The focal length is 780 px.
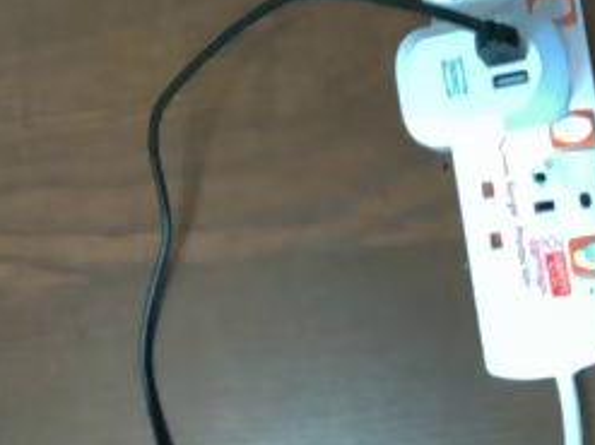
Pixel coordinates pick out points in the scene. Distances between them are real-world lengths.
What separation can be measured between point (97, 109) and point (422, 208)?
0.179 m

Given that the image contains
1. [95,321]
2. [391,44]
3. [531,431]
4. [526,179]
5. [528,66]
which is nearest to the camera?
[528,66]

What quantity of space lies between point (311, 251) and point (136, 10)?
158 mm

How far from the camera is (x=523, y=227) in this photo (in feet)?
1.071

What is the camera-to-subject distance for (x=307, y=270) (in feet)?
1.250

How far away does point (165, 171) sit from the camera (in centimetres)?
40.5

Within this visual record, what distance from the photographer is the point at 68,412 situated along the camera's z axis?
0.416 meters

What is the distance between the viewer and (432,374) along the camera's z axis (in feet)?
1.186

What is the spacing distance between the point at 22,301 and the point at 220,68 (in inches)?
6.40

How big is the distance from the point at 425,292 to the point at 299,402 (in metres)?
0.081

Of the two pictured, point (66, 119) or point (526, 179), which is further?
point (66, 119)

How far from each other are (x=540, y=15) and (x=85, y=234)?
25.2cm

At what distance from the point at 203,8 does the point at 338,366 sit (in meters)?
0.193

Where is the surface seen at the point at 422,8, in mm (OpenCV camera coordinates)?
(54, -92, 327)

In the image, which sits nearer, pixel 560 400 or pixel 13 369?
pixel 560 400

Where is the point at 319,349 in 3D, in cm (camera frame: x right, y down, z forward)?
(1.1, 6.1, 37.8)

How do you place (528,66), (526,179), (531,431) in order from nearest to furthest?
(528,66), (526,179), (531,431)

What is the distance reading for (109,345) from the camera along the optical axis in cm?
41.1

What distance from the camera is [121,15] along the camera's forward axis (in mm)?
415

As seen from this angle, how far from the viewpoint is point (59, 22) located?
16.75 inches

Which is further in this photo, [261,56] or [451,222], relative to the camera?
[261,56]

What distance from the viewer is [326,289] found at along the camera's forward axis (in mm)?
378

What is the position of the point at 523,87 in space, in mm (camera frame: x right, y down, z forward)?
(88, -52, 296)
